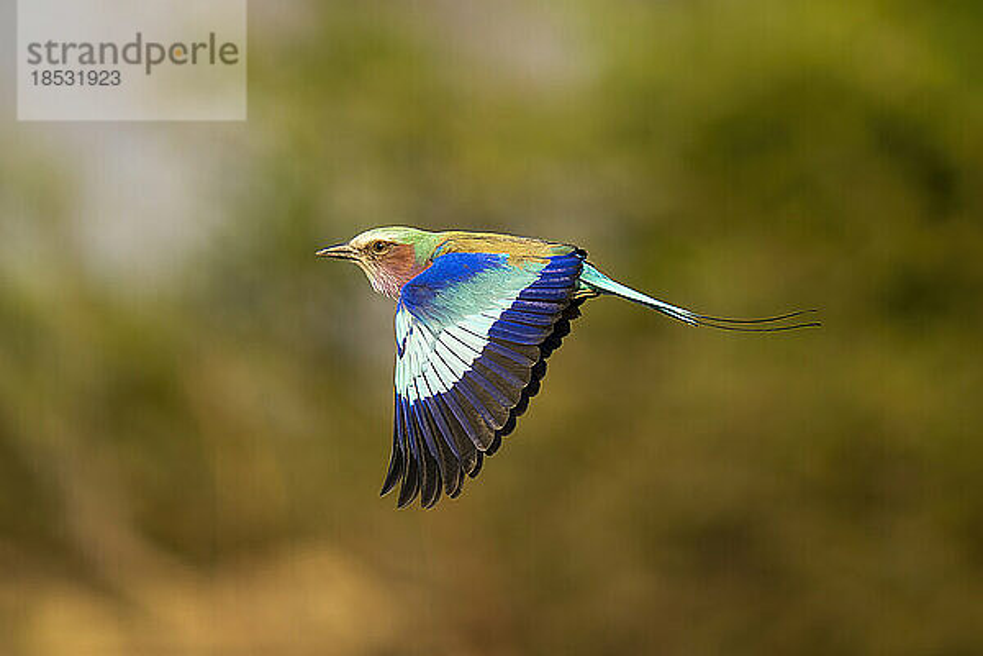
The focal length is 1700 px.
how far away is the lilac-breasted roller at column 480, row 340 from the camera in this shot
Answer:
about 1.24 m
